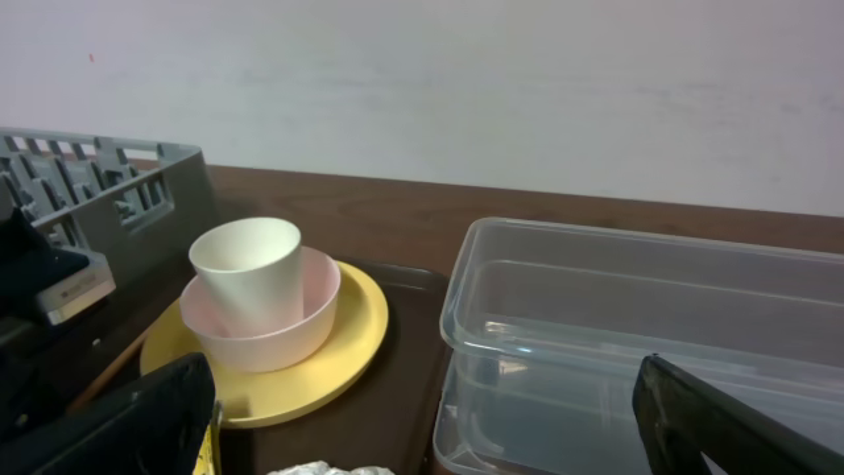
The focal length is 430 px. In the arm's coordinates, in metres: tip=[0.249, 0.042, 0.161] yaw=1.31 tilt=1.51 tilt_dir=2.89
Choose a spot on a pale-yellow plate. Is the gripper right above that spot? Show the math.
Pale-yellow plate: at (343, 350)
Going straight down, the gripper lands: below the image
Error right in the image ~ -0.067 m
Error up in the image ~ 0.182 m
Image right, in the arm's axes = (cos(yaw), sin(yaw)) = (cos(1.31), sin(1.31)) = (0.258, 0.966)
Image up, in the arm's axes = (-sin(yaw), cos(yaw)) = (-0.966, 0.258)
Move = error right * image right + error up * image up = -0.067 * (0.258, 0.966) + 0.182 * (-0.966, 0.258) = (-0.193, -0.018) m
New position = tip + move = (0.249, 0.042) + (-0.193, -0.018) = (0.056, 0.024) m
Length of the move = sqrt((-0.193)**2 + (-0.018)**2) = 0.194 m
Lined up (within 0.02 m)? 0.194 >= 0.02, so no
